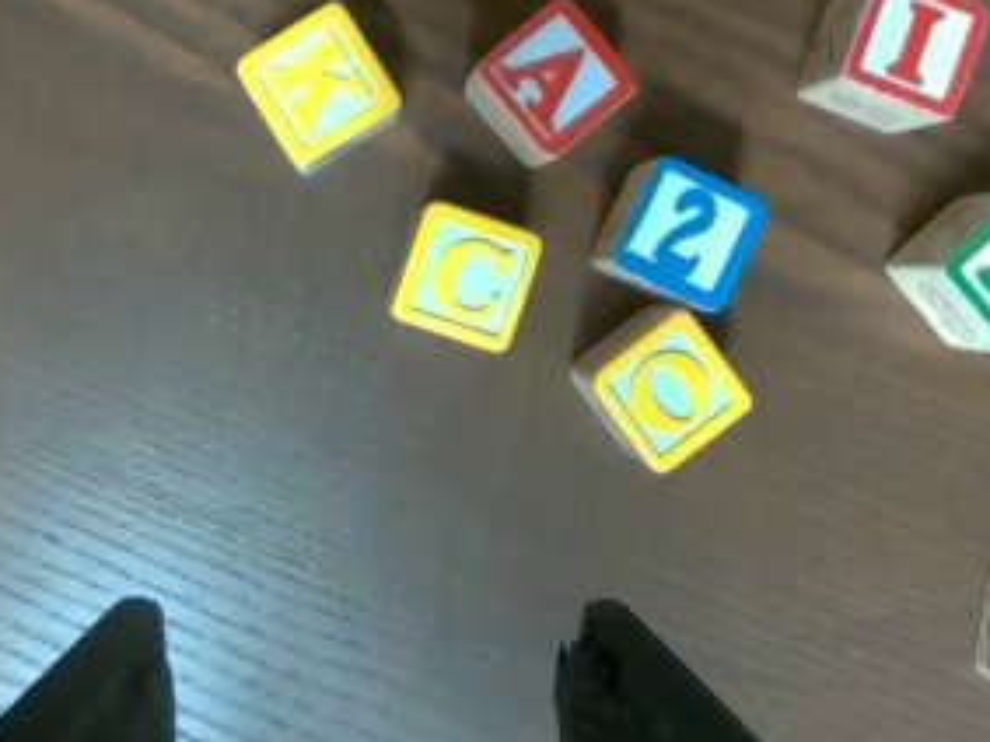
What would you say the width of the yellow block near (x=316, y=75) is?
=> ~2.9 cm
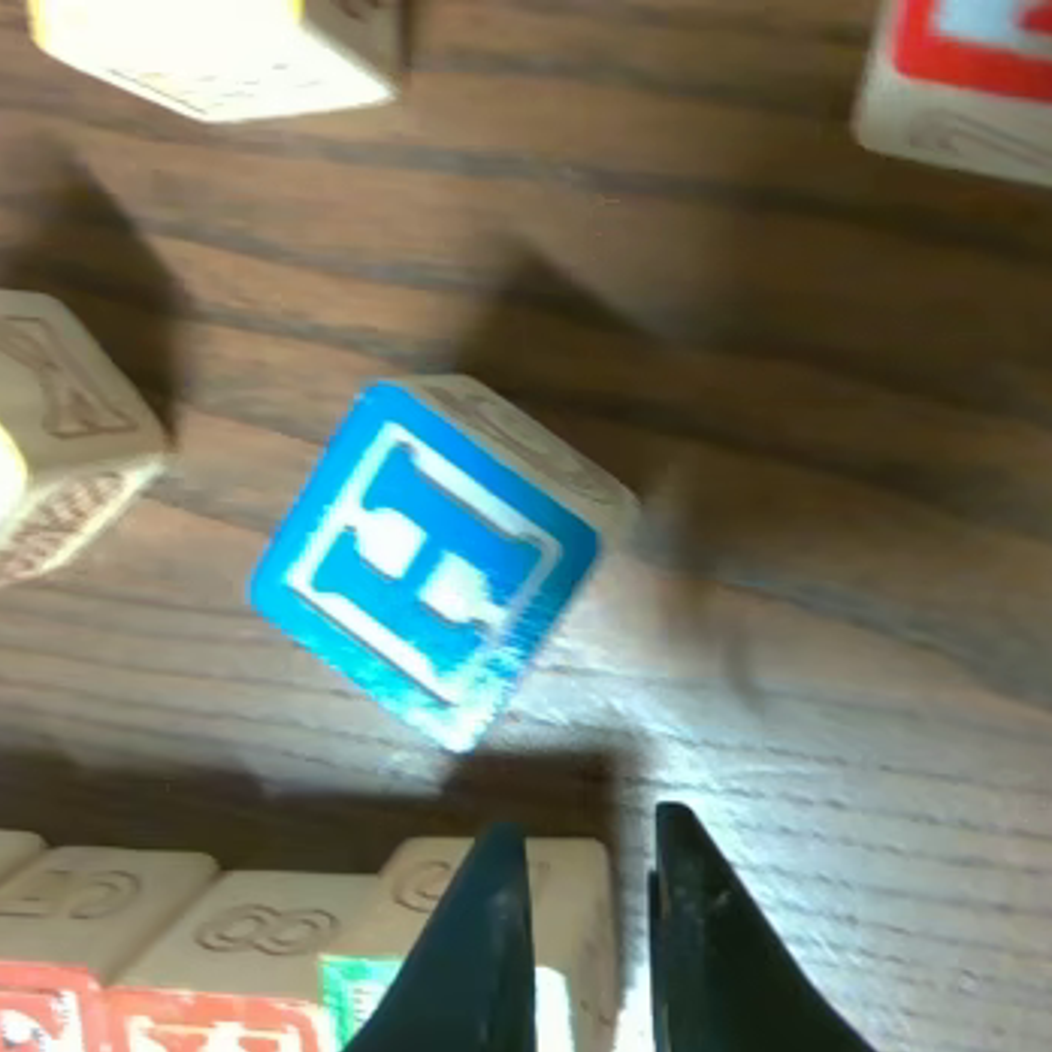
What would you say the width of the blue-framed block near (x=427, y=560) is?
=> ~3.0 cm
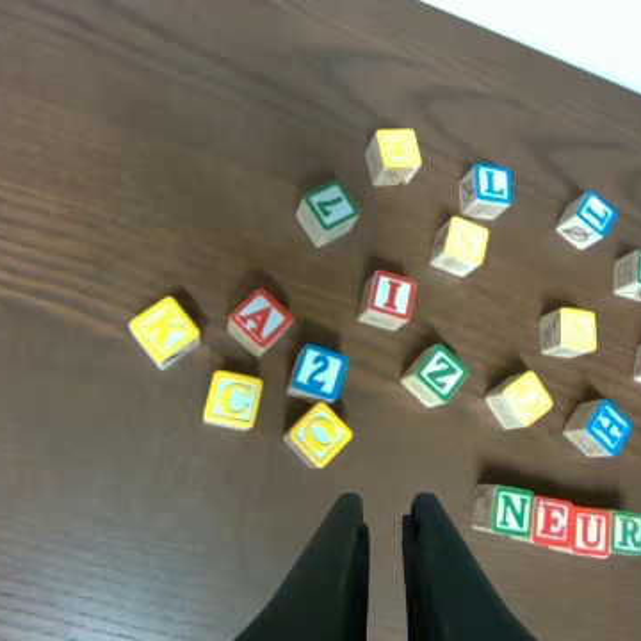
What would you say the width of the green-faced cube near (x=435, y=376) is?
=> ~3.6 cm
